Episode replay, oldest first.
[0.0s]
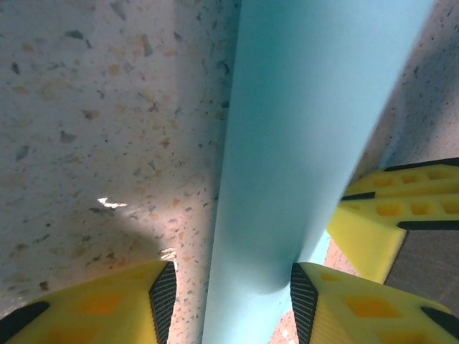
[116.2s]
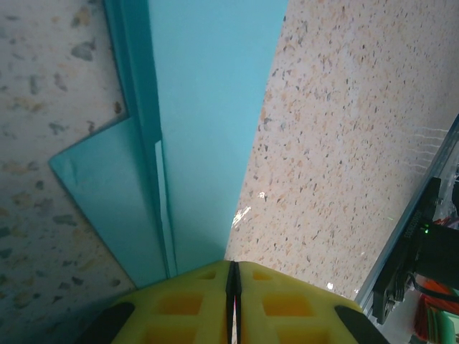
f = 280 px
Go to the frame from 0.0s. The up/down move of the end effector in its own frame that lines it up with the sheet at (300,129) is 5 cm up.
